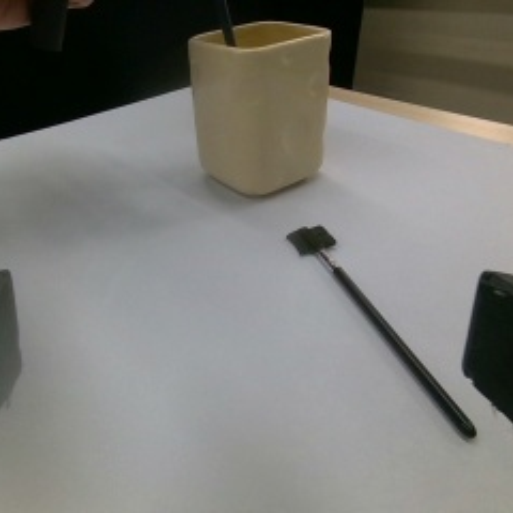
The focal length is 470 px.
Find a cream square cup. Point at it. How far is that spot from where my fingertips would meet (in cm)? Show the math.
Where the fingertips would meet: at (234, 282), depth: about 11.2 cm
Cream square cup: at (259, 80), depth: about 30.3 cm
Forward = object depth - fingertip depth = 30.3 - 11.2 = 19.1 cm
Right of the fingertips: about 3.2 cm
Down from the fingertips: about -12.1 cm
Straight-line distance = sqrt(forward^2 + right^2 + down^2) = sqrt(19.1^2 + 3.2^2 + (-12.1)^2) = 22.8 cm
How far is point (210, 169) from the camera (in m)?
0.381
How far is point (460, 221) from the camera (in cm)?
30.6
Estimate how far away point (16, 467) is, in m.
0.191
